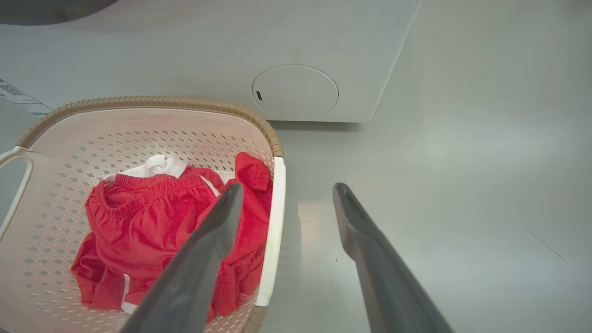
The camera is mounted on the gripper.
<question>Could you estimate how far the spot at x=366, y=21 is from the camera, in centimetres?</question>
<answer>21.5</answer>
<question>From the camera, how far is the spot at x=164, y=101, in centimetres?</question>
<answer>22.9</answer>
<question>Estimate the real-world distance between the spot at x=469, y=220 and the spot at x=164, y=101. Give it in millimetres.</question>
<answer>406</answer>
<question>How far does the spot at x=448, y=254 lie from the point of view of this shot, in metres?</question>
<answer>0.300</answer>
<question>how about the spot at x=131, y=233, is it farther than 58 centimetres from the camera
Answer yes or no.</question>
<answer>no</answer>
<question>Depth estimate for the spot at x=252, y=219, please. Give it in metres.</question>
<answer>0.279</answer>
